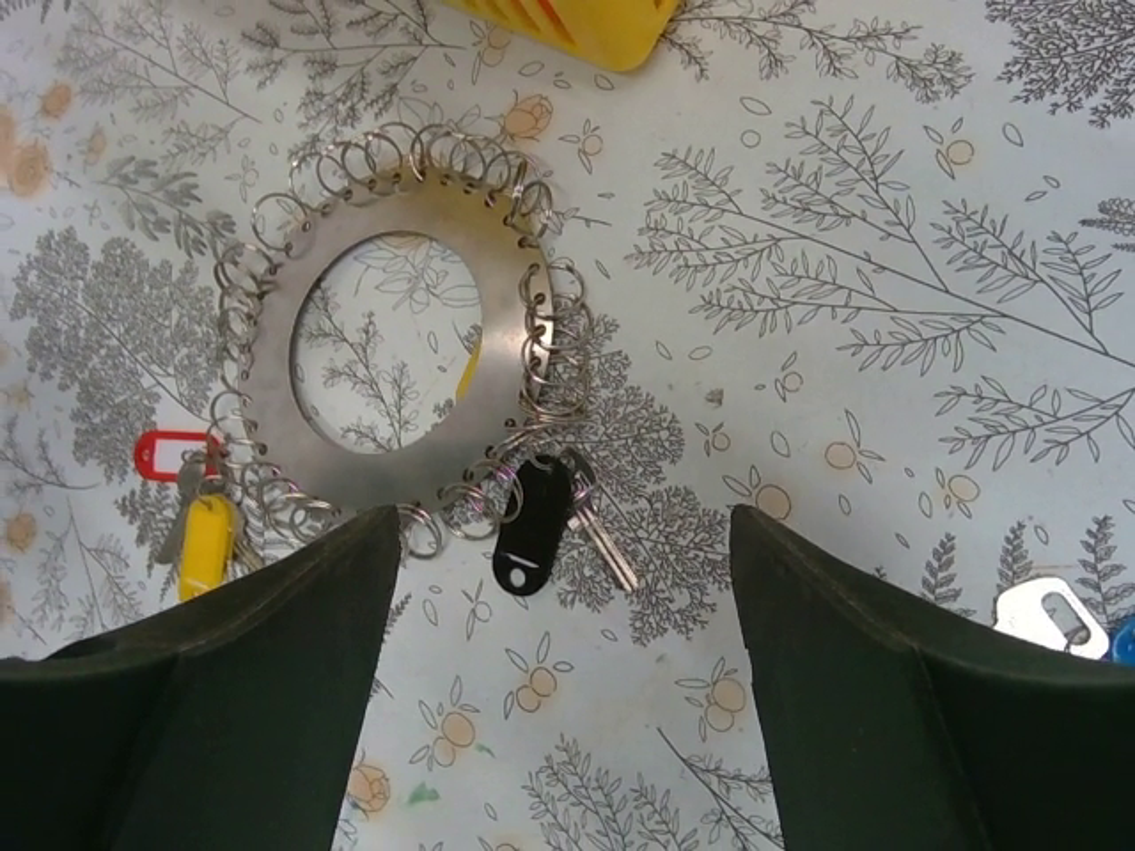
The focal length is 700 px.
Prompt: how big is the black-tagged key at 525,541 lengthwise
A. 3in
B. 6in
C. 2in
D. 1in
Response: C

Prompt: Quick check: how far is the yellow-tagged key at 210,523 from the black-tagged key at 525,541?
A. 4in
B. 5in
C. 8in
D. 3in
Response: B

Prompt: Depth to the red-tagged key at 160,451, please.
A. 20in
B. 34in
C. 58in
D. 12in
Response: D

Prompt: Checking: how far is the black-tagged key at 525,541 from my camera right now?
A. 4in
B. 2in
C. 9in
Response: C

